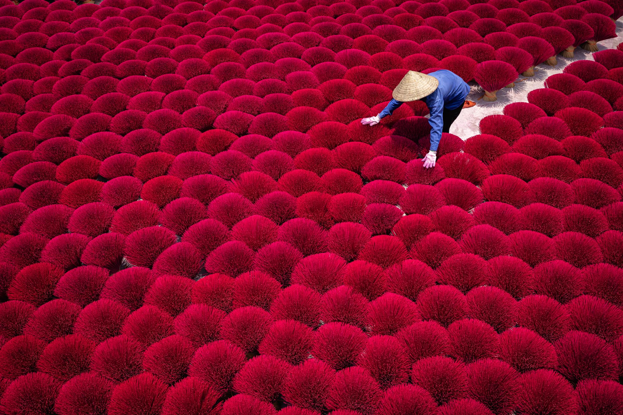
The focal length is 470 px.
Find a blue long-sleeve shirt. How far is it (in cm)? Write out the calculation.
Position in the image: (438, 102)
Opposite edges: (380, 117), (463, 80)
Apparent span = √((463 - 380)² + (117 - 80)²) = 91 px
True span ≈ 79.3 cm
Distance from the camera = focal length × true span / apparent span = 470 × 79.3 / 91 = 409.6 cm
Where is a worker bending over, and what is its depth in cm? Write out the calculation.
Position in the image: (435, 99)
Opposite edges: (363, 123), (468, 87)
Apparent span = √((468 - 363)² + (123 - 87)²) = 111 px
True span ≈ 93.3 cm
Distance from the camera = focal length × true span / apparent span = 470 × 93.3 / 111 = 395.1 cm
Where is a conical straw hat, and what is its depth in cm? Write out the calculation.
Position in the image: (415, 86)
Opposite edges: (392, 94), (438, 79)
Apparent span = √((438 - 392)² + (94 - 79)²) = 48 px
True span ≈ 39.9 cm
Distance from the camera = focal length × true span / apparent span = 470 × 39.9 / 48 = 390.7 cm
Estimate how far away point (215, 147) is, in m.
4.211
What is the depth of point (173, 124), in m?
4.461
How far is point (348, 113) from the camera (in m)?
4.473
